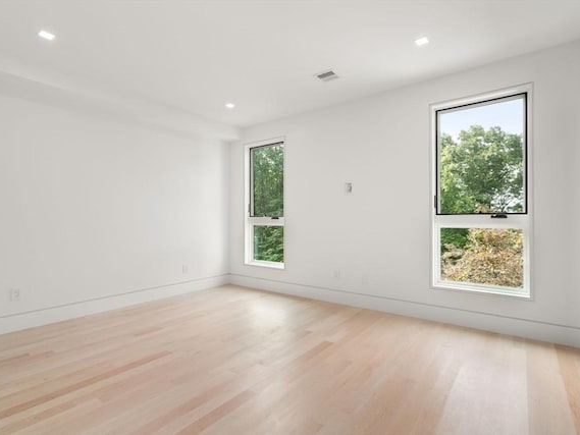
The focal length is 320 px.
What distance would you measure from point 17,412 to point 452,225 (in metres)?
4.15

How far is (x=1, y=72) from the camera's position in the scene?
3106 millimetres

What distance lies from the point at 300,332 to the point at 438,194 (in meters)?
2.29

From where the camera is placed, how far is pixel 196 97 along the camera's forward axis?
4334 mm

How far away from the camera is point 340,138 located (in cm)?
463

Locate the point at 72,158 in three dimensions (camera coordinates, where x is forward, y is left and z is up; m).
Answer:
(4.04, 2.72, 0.74)

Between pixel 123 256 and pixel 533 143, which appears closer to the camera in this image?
pixel 533 143

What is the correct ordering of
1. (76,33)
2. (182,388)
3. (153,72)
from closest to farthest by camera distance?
(182,388) → (76,33) → (153,72)

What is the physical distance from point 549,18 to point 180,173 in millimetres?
4836

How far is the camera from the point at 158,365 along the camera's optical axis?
2680 millimetres

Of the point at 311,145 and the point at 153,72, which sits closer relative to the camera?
the point at 153,72

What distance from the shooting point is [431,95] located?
3.85m

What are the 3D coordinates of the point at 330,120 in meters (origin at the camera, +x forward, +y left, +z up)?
(4.74, -0.60, 1.42)

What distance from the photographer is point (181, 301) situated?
4.79 m

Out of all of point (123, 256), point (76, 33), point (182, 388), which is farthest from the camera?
point (123, 256)

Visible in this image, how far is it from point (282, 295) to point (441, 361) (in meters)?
2.71

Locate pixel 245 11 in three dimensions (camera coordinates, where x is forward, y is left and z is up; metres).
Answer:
(2.55, 0.35, 1.63)

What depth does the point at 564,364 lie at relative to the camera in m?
2.67

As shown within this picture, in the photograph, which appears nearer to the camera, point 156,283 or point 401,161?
point 401,161

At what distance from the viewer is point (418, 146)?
394 cm

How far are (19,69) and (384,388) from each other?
4.40 metres

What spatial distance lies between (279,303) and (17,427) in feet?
10.2

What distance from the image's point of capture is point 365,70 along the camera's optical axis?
3608 millimetres
